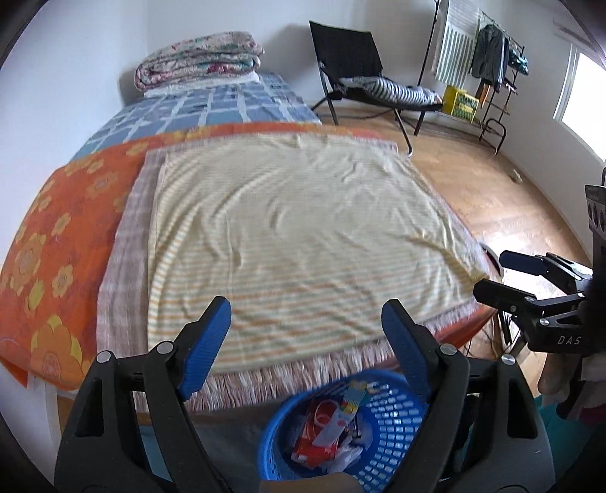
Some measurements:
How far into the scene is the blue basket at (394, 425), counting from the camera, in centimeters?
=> 31
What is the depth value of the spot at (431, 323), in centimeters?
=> 27
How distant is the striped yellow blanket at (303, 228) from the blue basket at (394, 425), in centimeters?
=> 40
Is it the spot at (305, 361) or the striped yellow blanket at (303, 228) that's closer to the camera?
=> spot at (305, 361)
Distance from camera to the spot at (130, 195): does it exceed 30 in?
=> No
